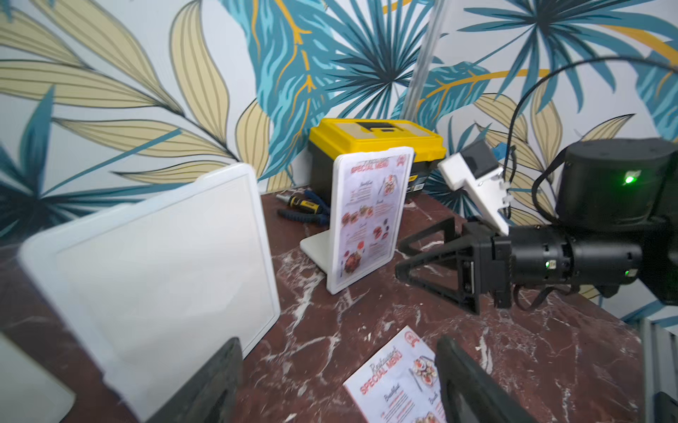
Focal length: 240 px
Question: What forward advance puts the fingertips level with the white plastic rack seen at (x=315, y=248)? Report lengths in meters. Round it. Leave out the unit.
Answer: 0.32

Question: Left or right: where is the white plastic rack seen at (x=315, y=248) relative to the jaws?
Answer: left

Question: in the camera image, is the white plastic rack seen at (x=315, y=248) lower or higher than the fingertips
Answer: higher

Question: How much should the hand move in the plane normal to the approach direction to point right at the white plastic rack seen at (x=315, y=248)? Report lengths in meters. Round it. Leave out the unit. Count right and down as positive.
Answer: [-0.05, 0.19]

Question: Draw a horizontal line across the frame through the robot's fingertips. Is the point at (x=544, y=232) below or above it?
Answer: above

